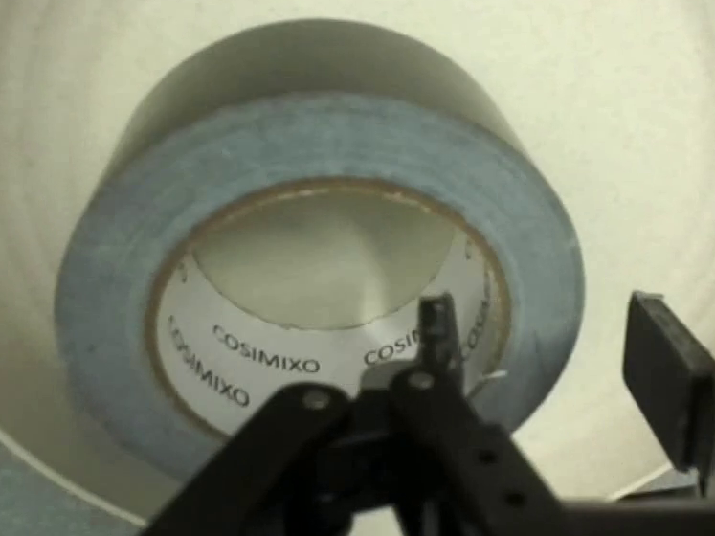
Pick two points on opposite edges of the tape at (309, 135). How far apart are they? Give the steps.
Real size ≈ 9.8 cm
Opposite edges: (58, 277), (559, 202)
Apparent size = sqrt((559 - 58)^2 + (277 - 202)^2) = 507 px
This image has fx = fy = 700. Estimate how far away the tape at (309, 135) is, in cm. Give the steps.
Depth = focal length * real size / apparent size = 700 * 9.8 / 507 = 13.5 cm
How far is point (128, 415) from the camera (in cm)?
15.1
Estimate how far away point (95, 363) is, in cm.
14.4
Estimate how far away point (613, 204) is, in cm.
21.6
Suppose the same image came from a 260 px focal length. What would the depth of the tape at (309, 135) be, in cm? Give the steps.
Depth = focal length * real size / apparent size = 260 * 9.8 / 507 = 5.0 cm
